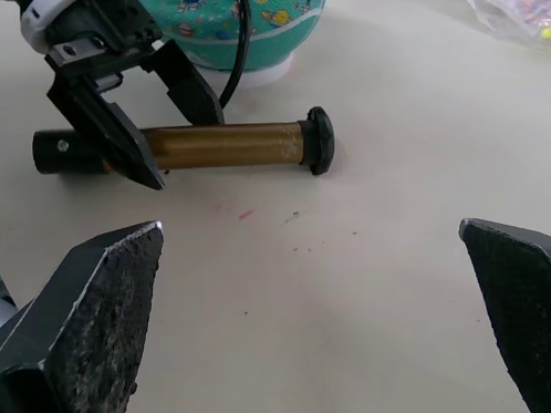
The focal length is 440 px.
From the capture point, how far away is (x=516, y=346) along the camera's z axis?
3.22 inches

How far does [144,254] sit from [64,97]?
186 mm

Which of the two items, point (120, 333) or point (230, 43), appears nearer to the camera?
point (120, 333)

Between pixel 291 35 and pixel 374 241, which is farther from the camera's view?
pixel 291 35

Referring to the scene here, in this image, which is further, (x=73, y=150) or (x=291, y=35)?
(x=291, y=35)

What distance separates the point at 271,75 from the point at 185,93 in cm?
11.4

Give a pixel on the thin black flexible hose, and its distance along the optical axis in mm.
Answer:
(243, 33), 300 mm

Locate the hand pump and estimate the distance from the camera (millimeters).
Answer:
[216,144], 275 millimeters

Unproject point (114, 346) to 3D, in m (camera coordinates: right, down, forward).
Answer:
(-0.027, 0.023, 0.072)

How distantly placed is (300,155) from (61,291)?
0.757ft

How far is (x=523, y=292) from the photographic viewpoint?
3.10 inches

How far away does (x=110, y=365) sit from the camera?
71 millimetres

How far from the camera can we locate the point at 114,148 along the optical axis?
0.246 m

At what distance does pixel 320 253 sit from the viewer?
25.9cm

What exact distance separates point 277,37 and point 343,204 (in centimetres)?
14.4

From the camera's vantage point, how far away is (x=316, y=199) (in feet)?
0.948

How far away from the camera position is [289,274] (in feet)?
0.817

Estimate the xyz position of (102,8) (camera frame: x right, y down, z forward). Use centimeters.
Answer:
(-9.5, -10.8, 23.4)

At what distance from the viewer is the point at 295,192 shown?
0.963 feet
